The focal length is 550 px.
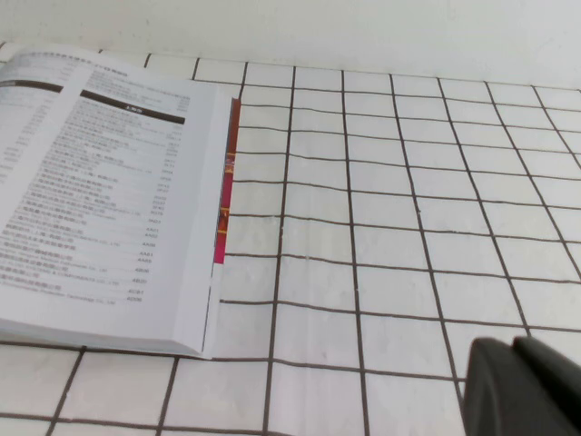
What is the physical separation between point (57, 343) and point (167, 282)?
66 millimetres

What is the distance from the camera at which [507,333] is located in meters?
0.315

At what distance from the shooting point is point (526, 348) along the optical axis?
108 millimetres

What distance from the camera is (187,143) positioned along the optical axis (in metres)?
0.424

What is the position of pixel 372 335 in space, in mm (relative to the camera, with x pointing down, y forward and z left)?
(59, 305, -46)

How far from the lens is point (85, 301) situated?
29.6cm

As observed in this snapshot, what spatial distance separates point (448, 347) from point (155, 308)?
0.533 feet

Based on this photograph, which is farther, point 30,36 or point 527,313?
point 30,36

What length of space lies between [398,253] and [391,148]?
0.128 meters

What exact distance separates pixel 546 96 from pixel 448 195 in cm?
22.3

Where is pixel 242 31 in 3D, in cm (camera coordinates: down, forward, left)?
(-19.2, 53.5, 4.5)

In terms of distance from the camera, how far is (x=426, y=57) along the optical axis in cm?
54.9

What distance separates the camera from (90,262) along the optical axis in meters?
0.319

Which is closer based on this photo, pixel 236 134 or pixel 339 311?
pixel 339 311

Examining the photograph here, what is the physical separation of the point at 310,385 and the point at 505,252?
0.173 meters

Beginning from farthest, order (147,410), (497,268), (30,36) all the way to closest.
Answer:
(30,36) → (497,268) → (147,410)

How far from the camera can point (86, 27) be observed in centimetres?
53.9

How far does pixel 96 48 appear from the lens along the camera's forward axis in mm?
552

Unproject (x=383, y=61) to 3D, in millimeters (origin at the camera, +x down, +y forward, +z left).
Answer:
(-168, 552, -94)

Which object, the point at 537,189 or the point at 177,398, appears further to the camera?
the point at 537,189

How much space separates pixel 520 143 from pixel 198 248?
302mm

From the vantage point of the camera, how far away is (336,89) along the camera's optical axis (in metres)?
0.526

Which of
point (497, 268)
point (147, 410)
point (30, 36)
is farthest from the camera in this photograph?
point (30, 36)
